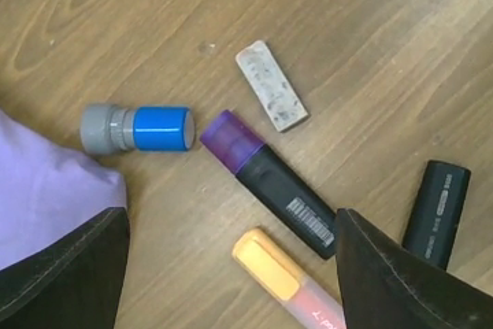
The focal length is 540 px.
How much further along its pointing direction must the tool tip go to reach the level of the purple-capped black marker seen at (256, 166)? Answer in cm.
11.4
